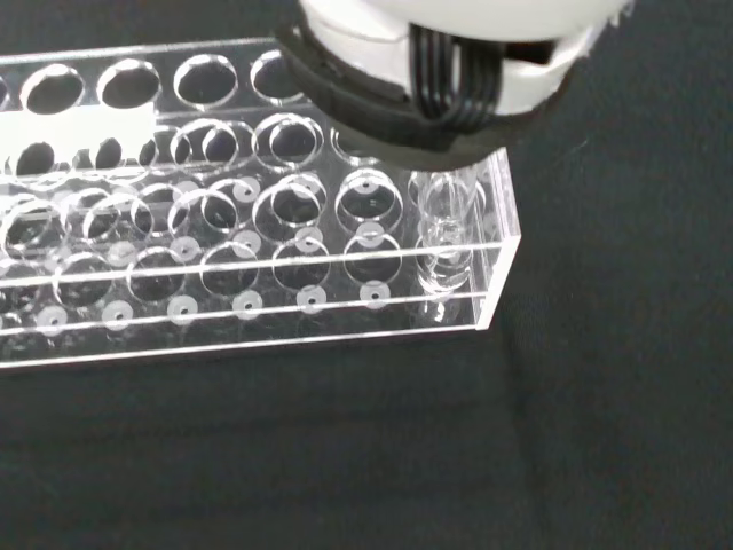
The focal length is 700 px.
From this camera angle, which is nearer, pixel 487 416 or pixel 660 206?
pixel 487 416

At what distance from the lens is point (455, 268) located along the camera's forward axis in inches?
10.23

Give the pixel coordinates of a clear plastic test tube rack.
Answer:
[230,262]

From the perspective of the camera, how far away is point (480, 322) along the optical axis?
256 mm

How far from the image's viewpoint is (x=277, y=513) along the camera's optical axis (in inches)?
9.36

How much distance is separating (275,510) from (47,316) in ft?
0.367

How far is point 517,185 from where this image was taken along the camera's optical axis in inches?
11.29

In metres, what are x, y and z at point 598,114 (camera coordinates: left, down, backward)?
(-0.097, -0.069, -0.300)

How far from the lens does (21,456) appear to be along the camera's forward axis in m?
0.248

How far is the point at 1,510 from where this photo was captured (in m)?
0.241

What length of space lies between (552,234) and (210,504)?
16.2 centimetres

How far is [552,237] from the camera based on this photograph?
27.7 cm

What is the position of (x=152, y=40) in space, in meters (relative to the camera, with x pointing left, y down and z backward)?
(0.099, -0.108, -0.323)

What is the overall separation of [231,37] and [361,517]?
21.8 centimetres

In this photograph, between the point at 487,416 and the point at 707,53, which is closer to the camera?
the point at 487,416

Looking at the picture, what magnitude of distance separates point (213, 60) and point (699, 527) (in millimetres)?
222

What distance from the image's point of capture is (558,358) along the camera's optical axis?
25.7 centimetres

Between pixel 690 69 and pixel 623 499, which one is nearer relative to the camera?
pixel 623 499
